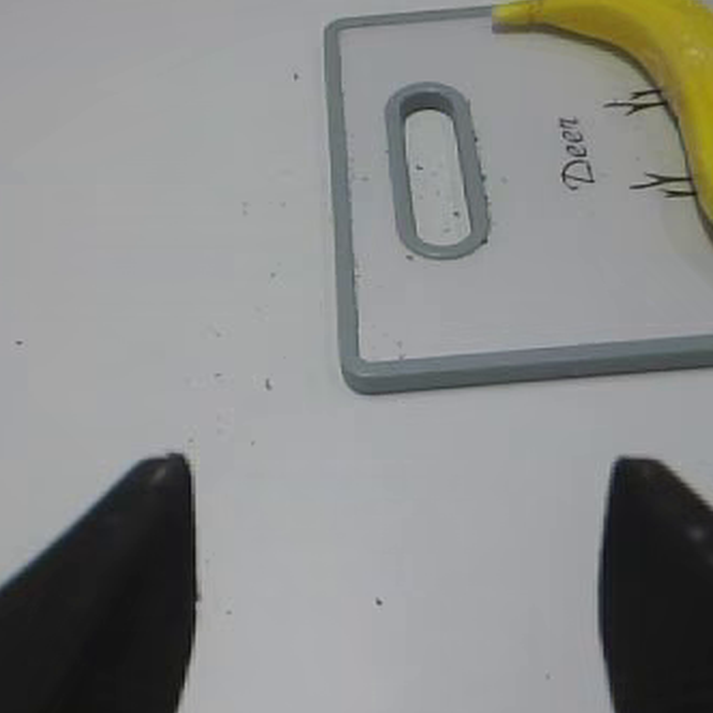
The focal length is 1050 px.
pre-approach fingertip alignment for the banana located at column 632, row 9: right: 11 centimetres, up: 1 centimetre
end effector advance needed to reach the banana located at column 632, row 9: 40 centimetres
